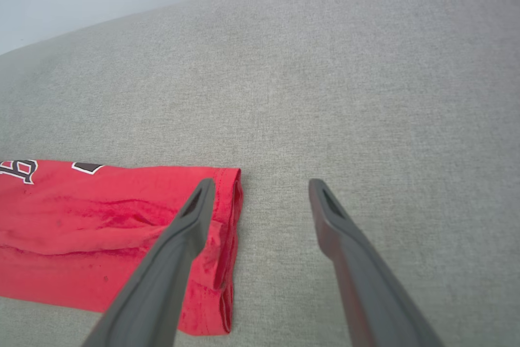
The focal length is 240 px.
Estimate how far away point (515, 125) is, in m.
0.181
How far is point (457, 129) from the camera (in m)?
0.188
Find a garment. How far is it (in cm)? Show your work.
Pixel: (58, 223)
Edge pixels: (90, 309), (96, 165)
Size in pixels = √((96 − 90)² + (309 − 165)²) = 144 px
True size ≈ 13.0 cm
Distance from the camera = focal length × true size ÷ size in pixels = 240 × 13.0 ÷ 144 = 21.7 cm
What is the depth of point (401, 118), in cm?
20.0
